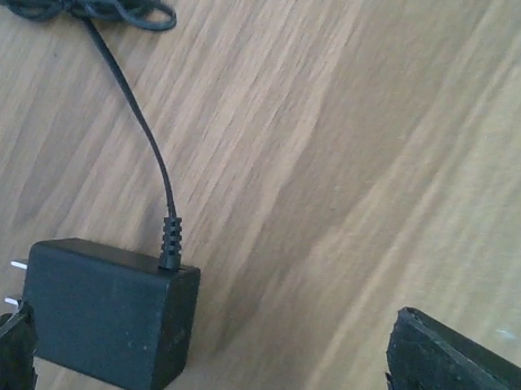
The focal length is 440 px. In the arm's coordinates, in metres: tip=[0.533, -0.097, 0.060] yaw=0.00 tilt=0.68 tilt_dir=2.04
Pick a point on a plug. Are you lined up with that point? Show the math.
Plug: at (113, 313)
Spot straight below the gripper: (258, 311)
Gap right in the image ≈ -0.035 m
Gap up in the image ≈ 0.001 m
Image right, in the arm's axes = (cos(yaw), sin(yaw)) = (cos(0.00), sin(0.00)) = (1.000, 0.000)
Image up, in the arm's axes = (-sin(yaw), cos(yaw)) = (0.000, 1.000)
Move = gap right · image right + gap up · image up = -0.035 · (1.000, 0.000) + 0.001 · (0.000, 1.000) = (-0.035, 0.001) m
Goal = tip + move = (0.533, -0.097) + (-0.035, 0.001) = (0.498, -0.096) m
Length of the move = √((-0.035)² + 0.001²) = 0.035 m
Lined up (within 0.02 m)? 0.035 ≥ 0.02, so no
